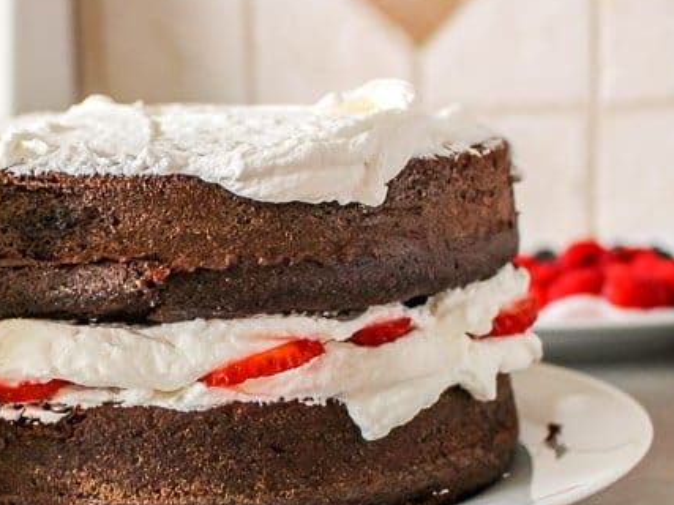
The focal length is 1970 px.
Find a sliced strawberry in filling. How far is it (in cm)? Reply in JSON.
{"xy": [265, 363], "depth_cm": 60.3}
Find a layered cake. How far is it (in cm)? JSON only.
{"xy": [168, 322], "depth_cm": 60.2}
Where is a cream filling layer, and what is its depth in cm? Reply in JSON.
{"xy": [224, 341], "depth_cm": 60.0}
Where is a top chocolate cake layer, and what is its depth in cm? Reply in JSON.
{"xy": [228, 245], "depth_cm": 59.9}
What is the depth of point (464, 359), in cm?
64.7
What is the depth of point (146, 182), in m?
0.595
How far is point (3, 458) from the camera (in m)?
0.613
